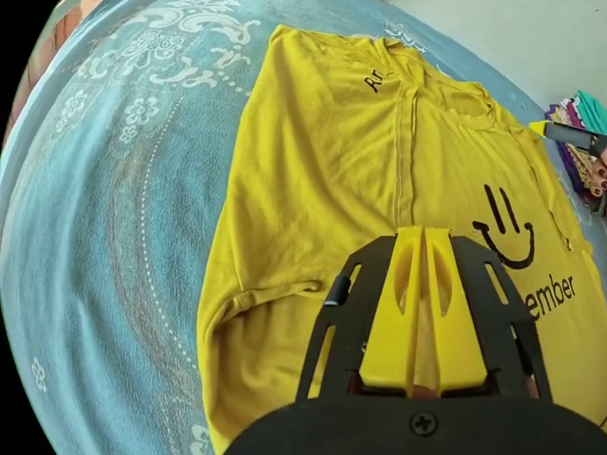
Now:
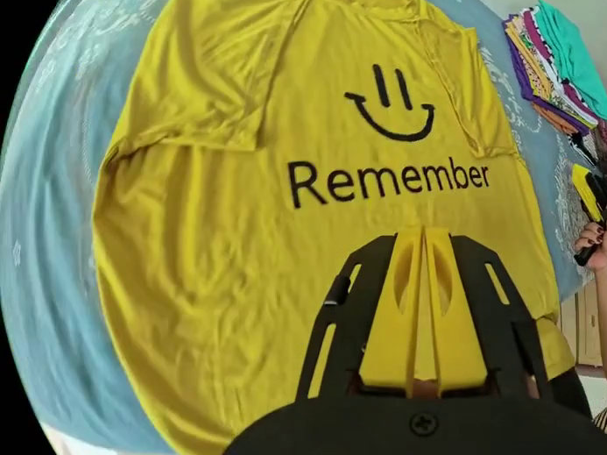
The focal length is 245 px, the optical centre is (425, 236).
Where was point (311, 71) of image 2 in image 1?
[442, 197]
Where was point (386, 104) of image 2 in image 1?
[502, 230]
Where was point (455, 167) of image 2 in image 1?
[554, 284]
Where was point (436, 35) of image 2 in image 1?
[517, 144]
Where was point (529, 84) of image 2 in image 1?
[579, 177]
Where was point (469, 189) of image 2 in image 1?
[565, 303]
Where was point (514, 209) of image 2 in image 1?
[592, 309]
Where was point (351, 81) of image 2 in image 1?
[474, 207]
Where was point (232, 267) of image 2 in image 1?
hidden
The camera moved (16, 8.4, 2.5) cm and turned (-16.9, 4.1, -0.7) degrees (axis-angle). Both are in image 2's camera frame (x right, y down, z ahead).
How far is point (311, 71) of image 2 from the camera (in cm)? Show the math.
In image 1: (442, 197)
Lens distortion: too large to triangulate
Estimated depth: about 27.4 cm
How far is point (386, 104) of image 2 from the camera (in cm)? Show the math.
In image 1: (502, 230)
Lens distortion: too large to triangulate
Estimated depth: about 34.9 cm
